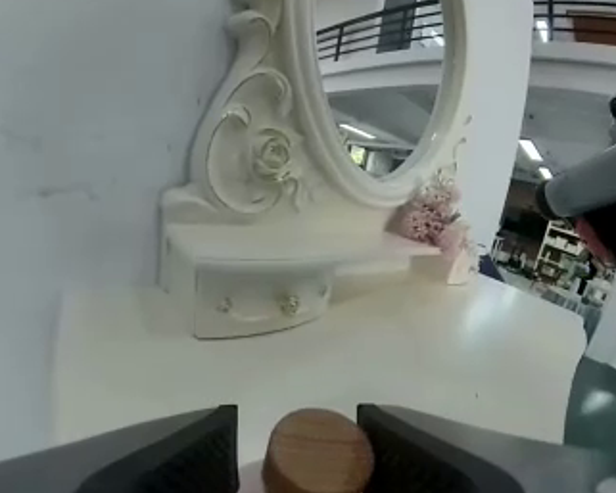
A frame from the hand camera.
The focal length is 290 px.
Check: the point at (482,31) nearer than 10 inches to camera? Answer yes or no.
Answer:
no
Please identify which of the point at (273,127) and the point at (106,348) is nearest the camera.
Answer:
the point at (106,348)
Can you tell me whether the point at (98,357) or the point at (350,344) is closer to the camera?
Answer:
the point at (98,357)
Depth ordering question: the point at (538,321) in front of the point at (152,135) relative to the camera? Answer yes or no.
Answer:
no
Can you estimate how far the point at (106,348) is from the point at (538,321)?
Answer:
roughly 29.7 inches
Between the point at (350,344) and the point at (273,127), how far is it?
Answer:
roughly 11.3 inches
